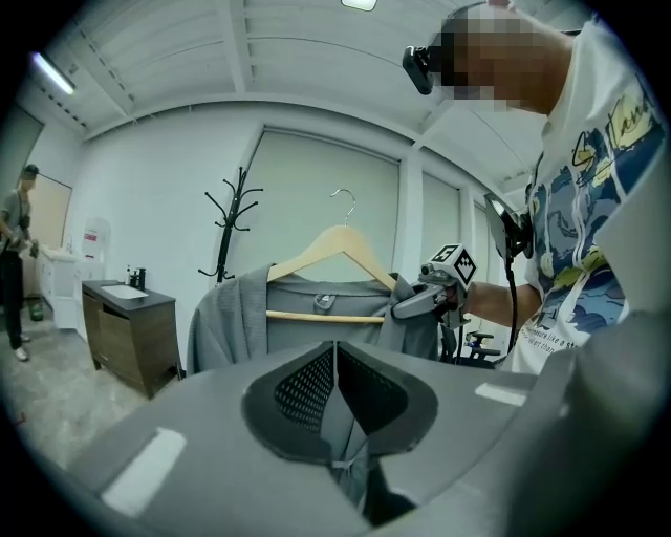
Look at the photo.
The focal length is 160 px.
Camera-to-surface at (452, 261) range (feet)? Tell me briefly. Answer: 0.8 ft from the camera.
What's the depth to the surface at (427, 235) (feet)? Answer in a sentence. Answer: The depth is 5.2 ft.
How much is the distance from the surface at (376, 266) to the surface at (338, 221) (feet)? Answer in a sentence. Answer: They're about 4.0 ft apart.
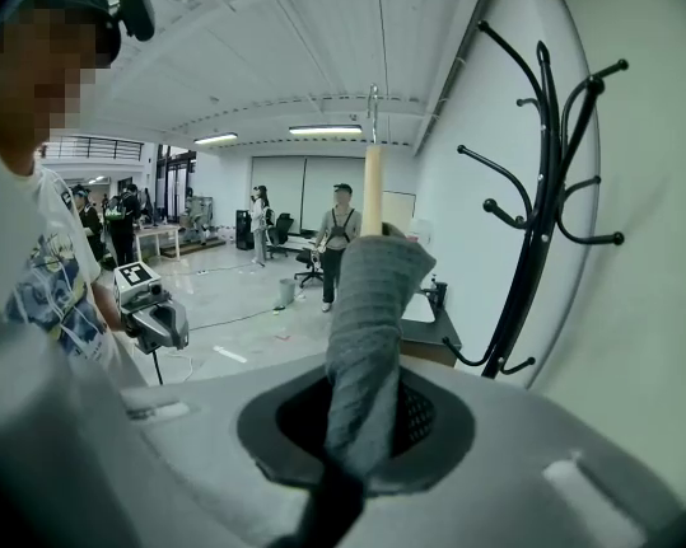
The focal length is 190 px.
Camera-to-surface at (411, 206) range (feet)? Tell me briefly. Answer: 12.3 ft from the camera.
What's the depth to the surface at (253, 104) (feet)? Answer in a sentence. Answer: The depth is 7.5 ft.
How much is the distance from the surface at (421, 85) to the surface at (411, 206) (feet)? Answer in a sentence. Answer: They're about 8.0 ft apart.
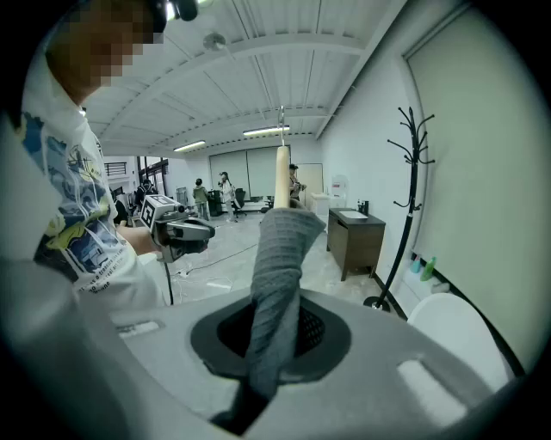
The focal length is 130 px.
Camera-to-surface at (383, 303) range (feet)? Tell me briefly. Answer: 3.3 ft from the camera.
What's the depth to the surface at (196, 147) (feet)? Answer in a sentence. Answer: The depth is 14.2 ft.
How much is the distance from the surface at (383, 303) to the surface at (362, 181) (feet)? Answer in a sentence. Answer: They're about 5.4 ft apart.
